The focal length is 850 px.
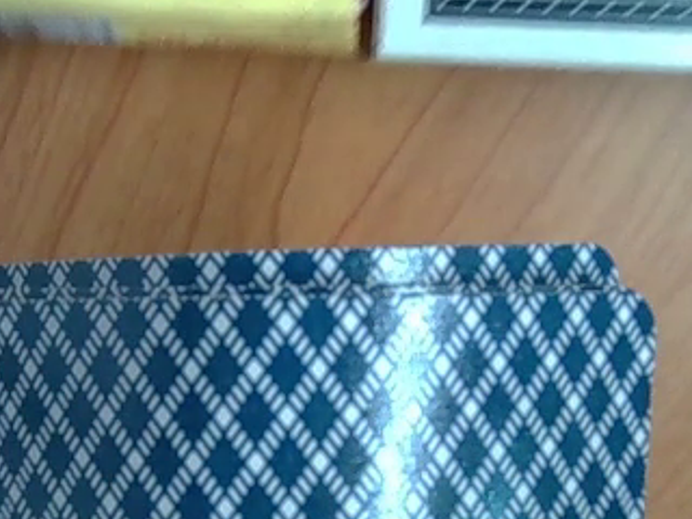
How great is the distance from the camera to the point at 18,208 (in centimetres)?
13.5

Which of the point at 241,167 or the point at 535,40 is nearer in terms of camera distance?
the point at 535,40

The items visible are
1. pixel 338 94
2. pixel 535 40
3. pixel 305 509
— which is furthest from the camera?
pixel 338 94

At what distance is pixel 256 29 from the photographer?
0.371 feet

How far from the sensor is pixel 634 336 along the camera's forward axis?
64mm

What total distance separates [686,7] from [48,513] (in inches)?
3.76

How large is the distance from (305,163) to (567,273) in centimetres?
7.5

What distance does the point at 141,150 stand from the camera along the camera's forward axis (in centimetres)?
13.4

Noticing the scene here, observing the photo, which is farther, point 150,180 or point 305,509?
point 150,180

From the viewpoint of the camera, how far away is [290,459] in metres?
0.06

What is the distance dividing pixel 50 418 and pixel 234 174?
0.08 meters

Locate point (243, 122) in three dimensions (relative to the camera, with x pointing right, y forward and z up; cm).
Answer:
(-1.6, 13.3, 2.1)

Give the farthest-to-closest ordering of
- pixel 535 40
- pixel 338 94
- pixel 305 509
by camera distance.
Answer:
1. pixel 338 94
2. pixel 535 40
3. pixel 305 509

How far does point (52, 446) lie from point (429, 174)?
8.7cm

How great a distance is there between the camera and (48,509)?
0.06 m

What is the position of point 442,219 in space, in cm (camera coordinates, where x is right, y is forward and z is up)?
(1.5, 13.6, 0.6)

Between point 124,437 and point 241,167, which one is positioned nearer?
point 124,437

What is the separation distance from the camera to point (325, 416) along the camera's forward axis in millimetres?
55

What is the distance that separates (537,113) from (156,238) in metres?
0.06

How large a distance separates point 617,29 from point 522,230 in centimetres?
3.5

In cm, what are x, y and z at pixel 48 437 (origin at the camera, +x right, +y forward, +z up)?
(-2.1, 5.8, -1.3)

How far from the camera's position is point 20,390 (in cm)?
6.0

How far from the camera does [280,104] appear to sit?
0.13m
